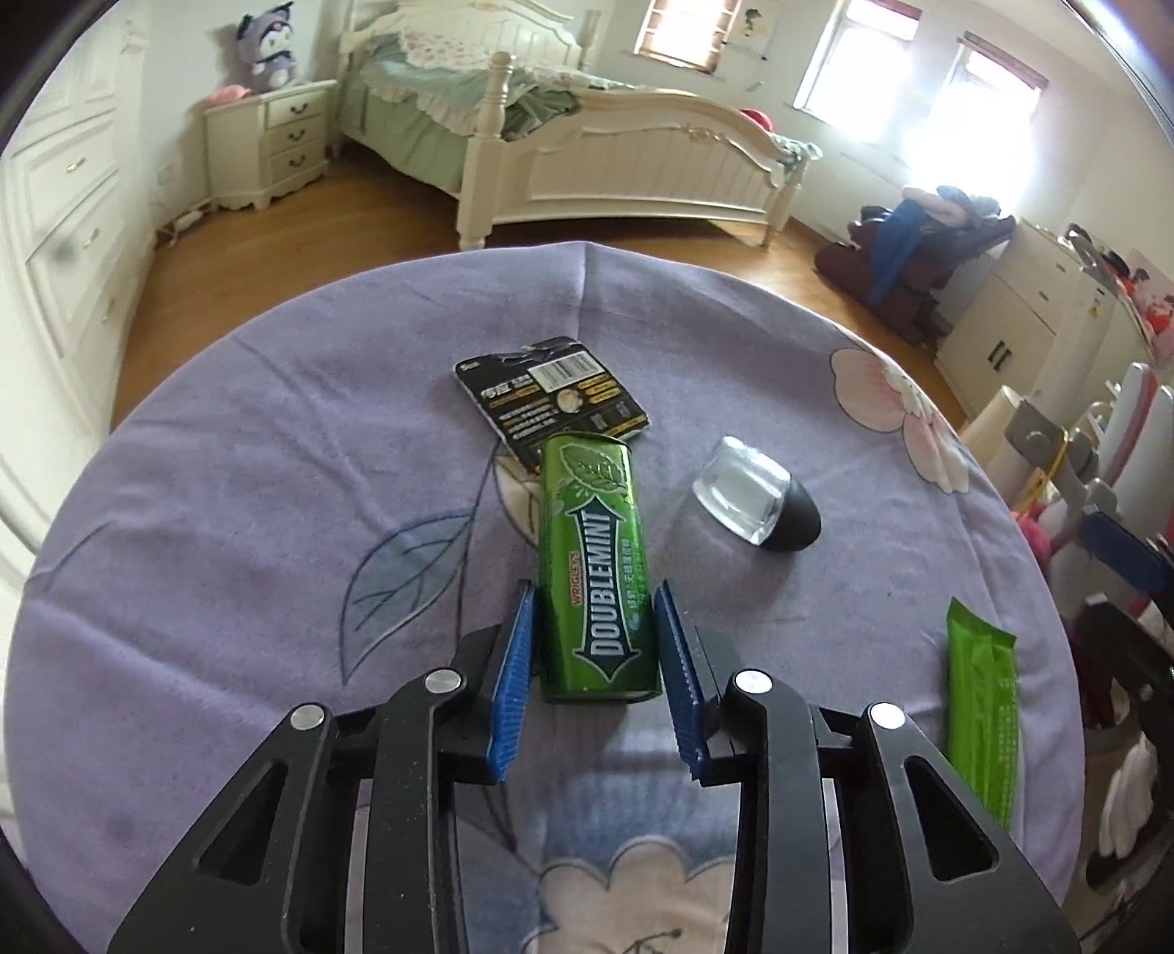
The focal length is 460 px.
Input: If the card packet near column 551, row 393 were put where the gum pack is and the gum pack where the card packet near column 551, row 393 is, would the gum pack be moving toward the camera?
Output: no
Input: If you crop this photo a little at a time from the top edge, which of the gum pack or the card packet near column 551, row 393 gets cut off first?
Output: the card packet
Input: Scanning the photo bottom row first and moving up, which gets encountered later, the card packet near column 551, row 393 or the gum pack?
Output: the card packet
